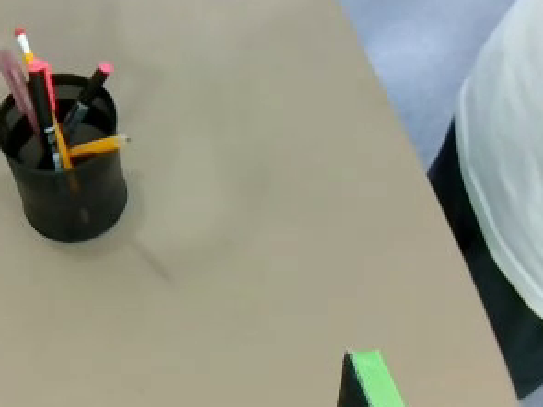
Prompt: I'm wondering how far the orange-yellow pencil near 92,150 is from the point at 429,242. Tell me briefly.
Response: Roughly 270 millimeters in a straight line.

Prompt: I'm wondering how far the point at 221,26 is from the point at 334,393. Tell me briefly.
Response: Roughly 350 millimeters in a straight line.

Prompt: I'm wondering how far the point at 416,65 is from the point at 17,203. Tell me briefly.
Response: Roughly 1624 millimeters in a straight line.

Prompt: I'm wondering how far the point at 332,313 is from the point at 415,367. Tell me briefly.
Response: Roughly 72 millimeters in a straight line.

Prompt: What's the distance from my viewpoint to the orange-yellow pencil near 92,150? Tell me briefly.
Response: Around 415 millimeters.

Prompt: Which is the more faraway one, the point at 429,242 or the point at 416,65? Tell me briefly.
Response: The point at 416,65 is the more distant one.

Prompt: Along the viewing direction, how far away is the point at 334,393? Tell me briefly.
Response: I'd estimate 452 millimeters.

